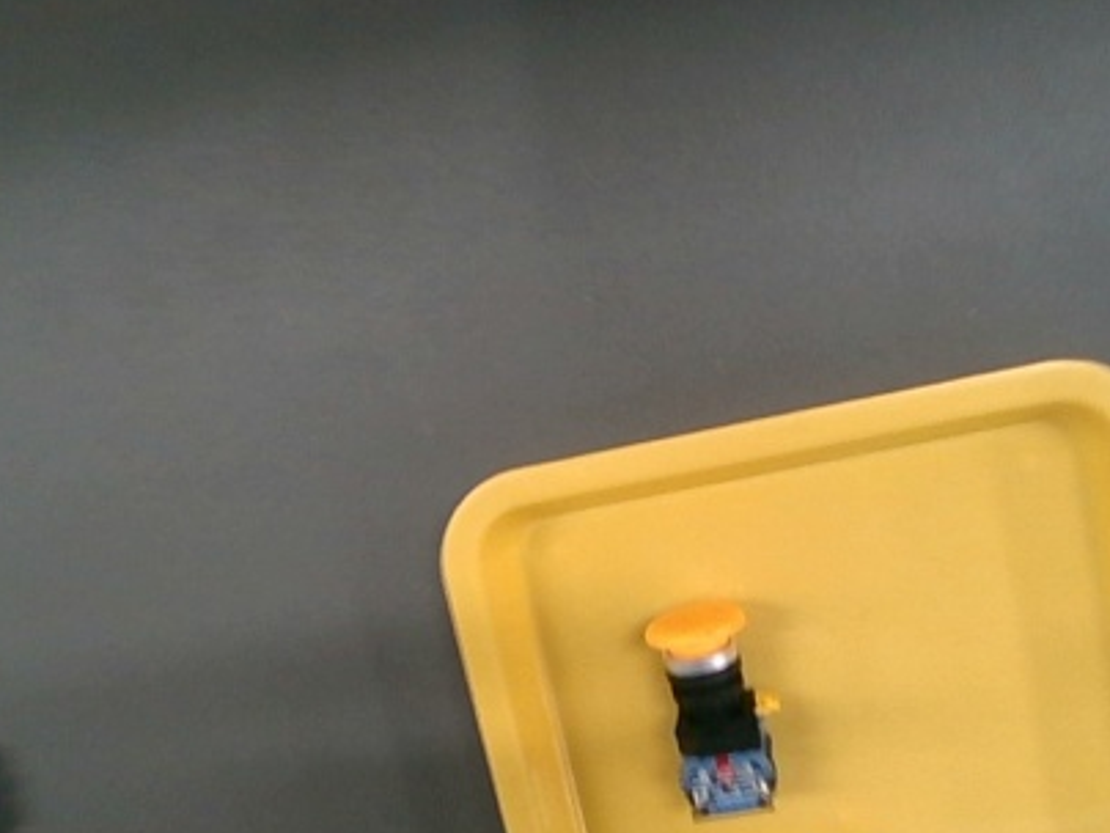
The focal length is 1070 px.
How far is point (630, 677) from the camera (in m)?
0.439
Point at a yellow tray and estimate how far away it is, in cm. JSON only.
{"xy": [954, 559], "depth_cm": 40.7}
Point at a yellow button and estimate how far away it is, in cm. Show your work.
Location: (691, 630)
Endpoints: (647, 642), (745, 617)
Size in the image = √((745 − 647)² + (642 − 617)²) = 101 px
Real size ≈ 3.8 cm
Depth = focal length × real size ÷ size in the image = 1070 × 3.8 ÷ 101 = 40.3 cm
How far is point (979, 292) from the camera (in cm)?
39.0
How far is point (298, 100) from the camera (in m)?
0.423
